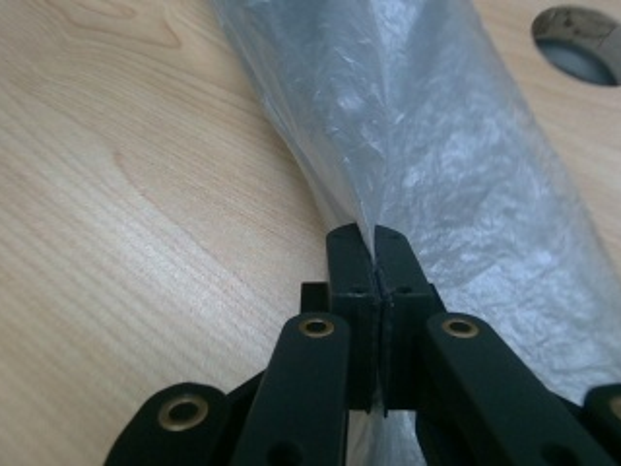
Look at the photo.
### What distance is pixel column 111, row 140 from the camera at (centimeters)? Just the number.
13.9

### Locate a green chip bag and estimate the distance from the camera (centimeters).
can't see any green chip bag

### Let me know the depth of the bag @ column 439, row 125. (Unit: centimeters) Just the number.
13.2

